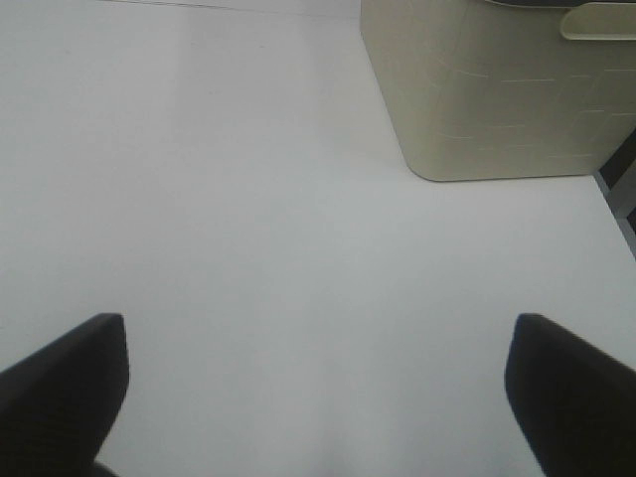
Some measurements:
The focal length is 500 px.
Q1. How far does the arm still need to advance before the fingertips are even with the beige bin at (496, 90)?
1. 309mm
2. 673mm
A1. 1. 309mm

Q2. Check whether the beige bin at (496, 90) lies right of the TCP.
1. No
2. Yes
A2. 2. Yes

